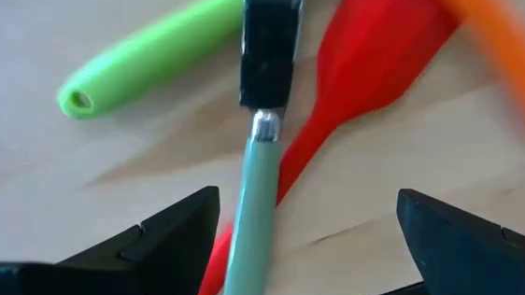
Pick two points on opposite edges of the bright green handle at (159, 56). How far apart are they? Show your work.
Physical span: about 1.8 cm
Opposite edges: (143, 28), (171, 77)
Apparent span = sqrt((171 - 143)^2 + (77 - 28)^2) = 56 px
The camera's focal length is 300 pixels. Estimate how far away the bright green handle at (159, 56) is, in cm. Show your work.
Depth = focal length * physical span / apparent span = 300 * 1.8 / 56 = 9.6 cm
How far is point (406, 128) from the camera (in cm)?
12.4
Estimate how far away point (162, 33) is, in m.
0.101
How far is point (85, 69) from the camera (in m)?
0.105
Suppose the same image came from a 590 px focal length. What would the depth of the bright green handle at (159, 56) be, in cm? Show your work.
Depth = focal length * physical span / apparent span = 590 * 1.8 / 56 = 19.0 cm
